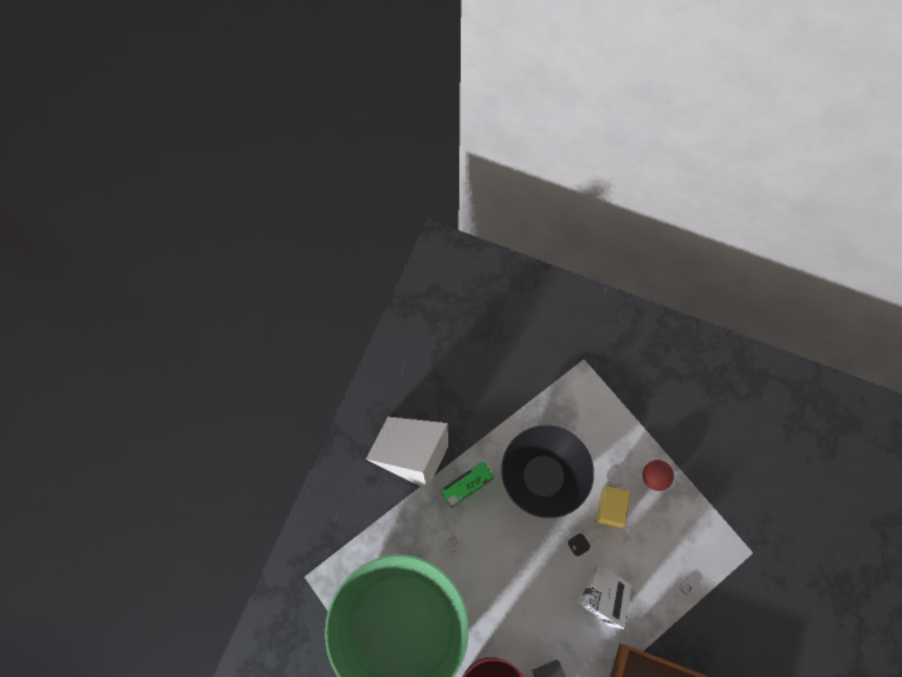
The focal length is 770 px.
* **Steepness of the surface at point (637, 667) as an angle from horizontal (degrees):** 0 deg
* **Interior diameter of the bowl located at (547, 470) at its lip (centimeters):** 10 centimetres
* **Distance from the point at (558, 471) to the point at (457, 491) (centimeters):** 12 centimetres
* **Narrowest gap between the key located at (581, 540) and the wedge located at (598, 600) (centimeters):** 2 centimetres
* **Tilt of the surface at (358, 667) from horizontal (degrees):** 74 deg
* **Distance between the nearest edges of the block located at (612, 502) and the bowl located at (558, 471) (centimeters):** 2 centimetres
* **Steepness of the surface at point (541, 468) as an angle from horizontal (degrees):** 0 deg
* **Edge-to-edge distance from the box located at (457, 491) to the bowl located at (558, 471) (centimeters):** 2 centimetres
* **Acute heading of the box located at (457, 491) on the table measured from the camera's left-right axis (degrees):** 34 deg
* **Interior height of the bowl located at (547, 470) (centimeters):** 4 centimetres
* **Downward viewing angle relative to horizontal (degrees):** 71 deg
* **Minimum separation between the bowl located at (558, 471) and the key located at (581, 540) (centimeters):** 4 centimetres
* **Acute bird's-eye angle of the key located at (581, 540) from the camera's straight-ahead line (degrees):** 60 deg
